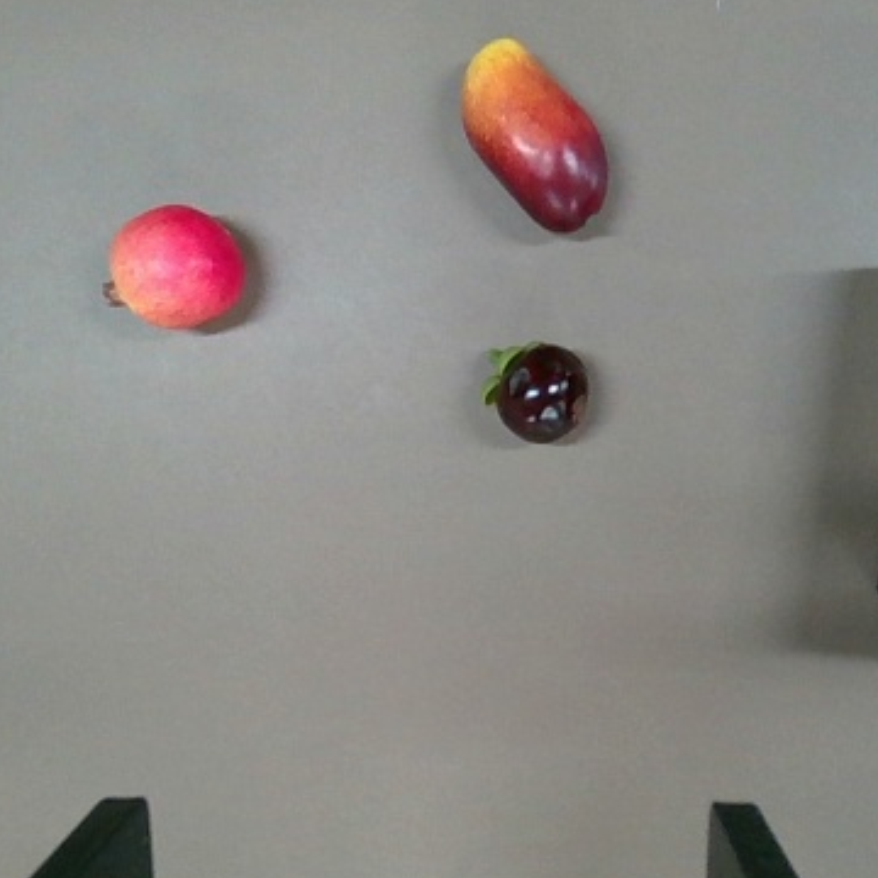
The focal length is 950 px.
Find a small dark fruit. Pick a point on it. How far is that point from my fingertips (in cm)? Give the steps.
Where the fingertips would meet: at (429, 850), depth ≈ 16.4 cm
Small dark fruit: at (537, 386), depth ≈ 57.2 cm
Forward = object depth − fingertip depth = 57.2 − 16.4 = 40.8 cm
Right of the fingertips ≈ 4.0 cm
Down from the fingertips ≈ -12.7 cm
Straight-line distance = √(forward² + right² + down²) = √(40.8² + 4.0² + (-12.7)²) = 42.9 cm
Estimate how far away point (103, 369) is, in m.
0.64
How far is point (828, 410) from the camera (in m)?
0.61
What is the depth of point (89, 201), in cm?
62.8
